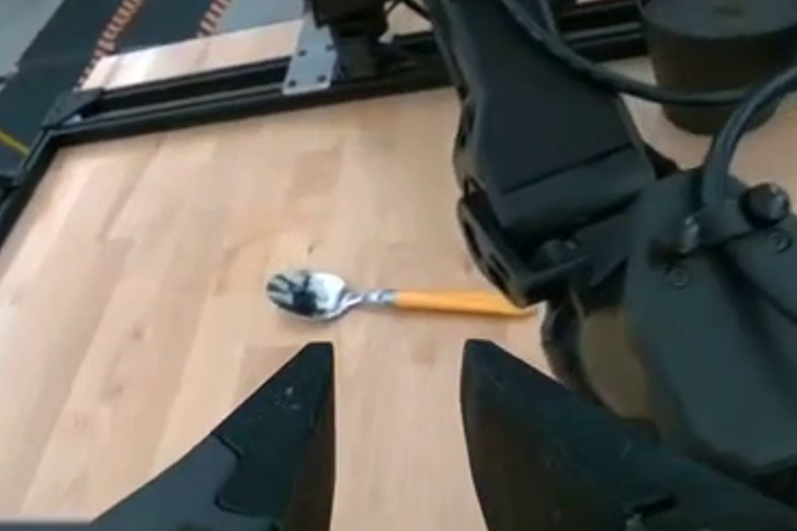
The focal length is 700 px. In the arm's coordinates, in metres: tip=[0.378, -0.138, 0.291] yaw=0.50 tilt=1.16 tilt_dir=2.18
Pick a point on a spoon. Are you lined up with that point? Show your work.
Spoon: at (309, 292)
Where the gripper would land, going straight down: below the picture
Gap right in the picture ≈ -0.103 m
Gap up in the picture ≈ 0.283 m
Picture right, in the arm's axes = (cos(yaw), sin(yaw)) = (cos(0.50), sin(0.50)) = (0.878, 0.479)
Picture up, in the arm's axes = (-sin(yaw), cos(yaw)) = (-0.479, 0.878)
Move = gap right × picture right + gap up × picture up = -0.103 × (0.878, 0.479) + 0.283 × (-0.479, 0.878) = (-0.226, 0.199) m
New position = tip + move = (0.378, -0.138) + (-0.226, 0.199) = (0.152, 0.061) m
Distance to move = √((-0.226)² + 0.199²) = 0.301 m
Lined up (within 0.02 m)? 0.301 ≥ 0.02, so no
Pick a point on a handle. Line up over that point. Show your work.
Handle: at (471, 301)
Where the gripper would land, going straight down: below the picture
Gap right in the picture ≈ 0.012 m
Gap up in the picture ≈ 0.254 m
Picture right, in the arm's axes = (cos(yaw), sin(yaw)) = (cos(0.50), sin(0.50)) = (0.878, 0.479)
Picture up, in the arm's axes = (-sin(yaw), cos(yaw)) = (-0.479, 0.878)
Move = gap right × picture right + gap up × picture up = 0.012 × (0.878, 0.479) + 0.254 × (-0.479, 0.878) = (-0.111, 0.229) m
New position = tip + move = (0.378, -0.138) + (-0.111, 0.229) = (0.267, 0.091) m
Distance to move = √((-0.111)² + 0.229²) = 0.254 m
Lined up before moving (within 0.02 m)? 0.254 ≥ 0.02, so no
